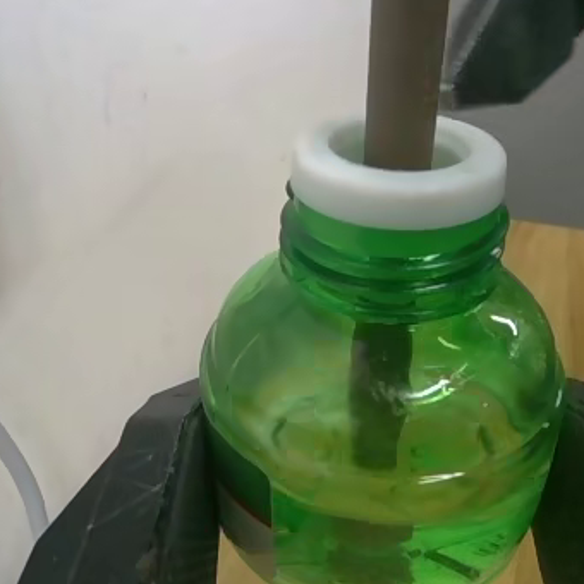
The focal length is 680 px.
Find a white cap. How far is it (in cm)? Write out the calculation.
Position in the image: (461, 189)
Endpoints: (292, 173), (505, 173)
Apparent span = 505 - 292 = 213 px
Physical span ≈ 2.1 cm
Distance from the camera = focal length * physical span / apparent span = 680 * 2.1 / 213 = 6.7 cm
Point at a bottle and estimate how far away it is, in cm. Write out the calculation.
Position in the image: (380, 370)
Endpoints: (203, 396), (551, 341)
Apparent span = sqrt((551 - 203)^2 + (396 - 341)^2) = 352 px
Physical span ≈ 4.0 cm
Distance from the camera = focal length * physical span / apparent span = 680 * 4.0 / 352 = 7.7 cm
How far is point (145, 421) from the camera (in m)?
0.08
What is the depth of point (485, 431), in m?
0.07
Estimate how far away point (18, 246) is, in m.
0.27
